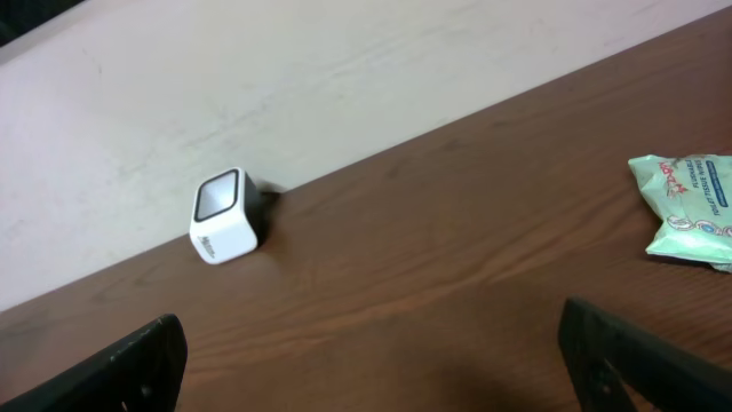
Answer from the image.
> Is the gap between the fingertips and the green packet smaller than 49 centimetres? (yes/no)
Yes.
